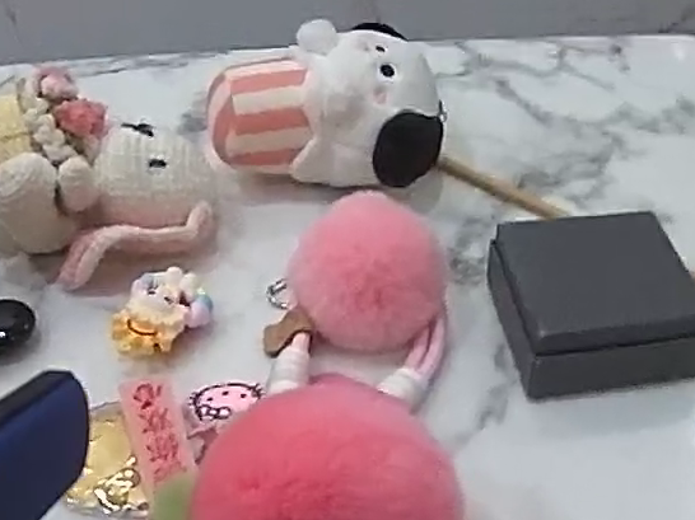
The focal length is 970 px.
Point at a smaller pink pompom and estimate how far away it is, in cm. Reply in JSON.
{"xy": [367, 273], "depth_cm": 35.6}
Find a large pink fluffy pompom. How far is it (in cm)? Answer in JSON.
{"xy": [325, 514], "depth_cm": 24.1}
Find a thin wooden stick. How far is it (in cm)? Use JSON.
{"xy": [494, 187], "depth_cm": 47.1}
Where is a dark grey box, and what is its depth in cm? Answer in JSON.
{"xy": [601, 308], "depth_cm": 34.8}
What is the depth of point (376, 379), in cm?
35.8
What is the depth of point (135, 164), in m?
0.402
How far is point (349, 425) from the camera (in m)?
0.257
